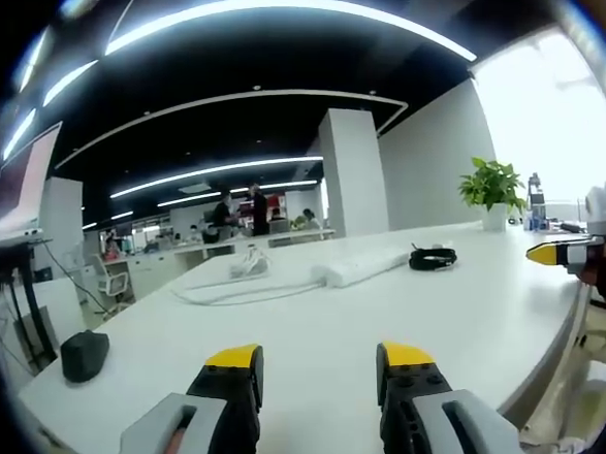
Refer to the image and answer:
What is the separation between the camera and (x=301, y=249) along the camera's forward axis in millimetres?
916

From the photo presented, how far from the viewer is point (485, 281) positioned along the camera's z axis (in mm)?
236

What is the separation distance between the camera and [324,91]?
2.50m

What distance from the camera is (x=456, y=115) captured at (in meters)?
2.00

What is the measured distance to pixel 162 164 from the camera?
12.342ft

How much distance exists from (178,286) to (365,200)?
273.2 centimetres

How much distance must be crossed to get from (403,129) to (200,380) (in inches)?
149.62

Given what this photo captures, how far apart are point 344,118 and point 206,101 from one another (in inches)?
75.99

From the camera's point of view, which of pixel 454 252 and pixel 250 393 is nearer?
pixel 250 393

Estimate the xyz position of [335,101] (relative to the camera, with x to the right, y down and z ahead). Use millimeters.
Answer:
(441, -1859, 2823)

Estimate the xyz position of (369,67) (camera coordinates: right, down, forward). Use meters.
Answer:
(0.759, -1.973, 2.060)

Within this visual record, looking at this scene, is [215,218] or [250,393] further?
[215,218]

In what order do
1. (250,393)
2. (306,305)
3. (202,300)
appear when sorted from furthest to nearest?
(202,300)
(306,305)
(250,393)

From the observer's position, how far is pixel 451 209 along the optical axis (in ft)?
7.70

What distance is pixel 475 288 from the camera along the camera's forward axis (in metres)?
0.22

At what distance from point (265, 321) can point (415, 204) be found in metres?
3.31

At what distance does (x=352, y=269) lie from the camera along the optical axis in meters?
0.36

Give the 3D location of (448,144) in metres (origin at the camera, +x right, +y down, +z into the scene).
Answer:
(1.861, -1.120, 2.246)

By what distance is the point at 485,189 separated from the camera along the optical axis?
0.73 meters

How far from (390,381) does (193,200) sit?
205.15 inches

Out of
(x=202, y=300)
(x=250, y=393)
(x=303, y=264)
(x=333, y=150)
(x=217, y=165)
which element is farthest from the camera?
(x=217, y=165)

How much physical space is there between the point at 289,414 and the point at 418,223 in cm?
337.6

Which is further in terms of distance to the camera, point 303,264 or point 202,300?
point 303,264
